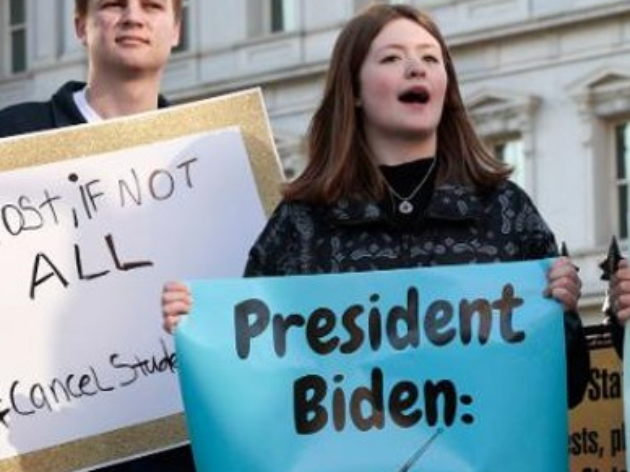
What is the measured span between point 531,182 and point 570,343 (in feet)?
107

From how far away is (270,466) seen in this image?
4.42m

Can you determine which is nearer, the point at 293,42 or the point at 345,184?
the point at 345,184

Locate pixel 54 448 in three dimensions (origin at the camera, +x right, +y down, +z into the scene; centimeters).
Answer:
(-49, 40, 478)

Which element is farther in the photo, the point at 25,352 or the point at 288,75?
the point at 288,75

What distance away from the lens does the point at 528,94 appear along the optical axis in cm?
3690

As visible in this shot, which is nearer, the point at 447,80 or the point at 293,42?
the point at 447,80

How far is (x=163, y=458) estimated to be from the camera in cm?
481

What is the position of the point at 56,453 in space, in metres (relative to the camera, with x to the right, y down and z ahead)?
(-0.48, 0.41, 4.78)

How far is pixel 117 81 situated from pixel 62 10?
1532 inches

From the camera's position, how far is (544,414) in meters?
4.40

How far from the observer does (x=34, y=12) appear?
144ft

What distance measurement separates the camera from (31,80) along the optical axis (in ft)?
144

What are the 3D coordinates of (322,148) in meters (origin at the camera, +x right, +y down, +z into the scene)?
(0.01, -0.16, 4.60)

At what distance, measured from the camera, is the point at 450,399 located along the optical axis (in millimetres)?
4398

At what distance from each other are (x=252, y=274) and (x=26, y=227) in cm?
56

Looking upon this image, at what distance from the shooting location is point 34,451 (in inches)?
188

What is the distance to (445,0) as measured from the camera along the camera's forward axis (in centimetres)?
3808

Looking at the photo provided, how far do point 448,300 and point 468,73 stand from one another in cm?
3380

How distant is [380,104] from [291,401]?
1.82 feet

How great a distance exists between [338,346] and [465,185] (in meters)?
0.37
